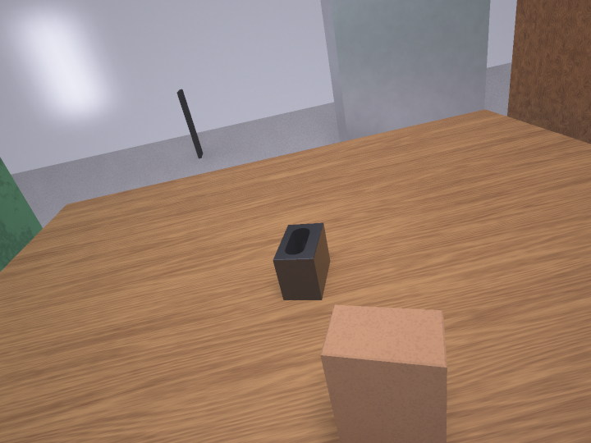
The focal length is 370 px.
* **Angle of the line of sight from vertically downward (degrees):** 62
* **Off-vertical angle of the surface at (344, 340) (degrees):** 90
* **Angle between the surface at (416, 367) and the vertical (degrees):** 2
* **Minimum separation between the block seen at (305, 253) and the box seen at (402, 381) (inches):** 5
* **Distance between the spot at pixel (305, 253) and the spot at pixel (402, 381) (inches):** 7
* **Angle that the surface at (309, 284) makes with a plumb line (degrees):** 0
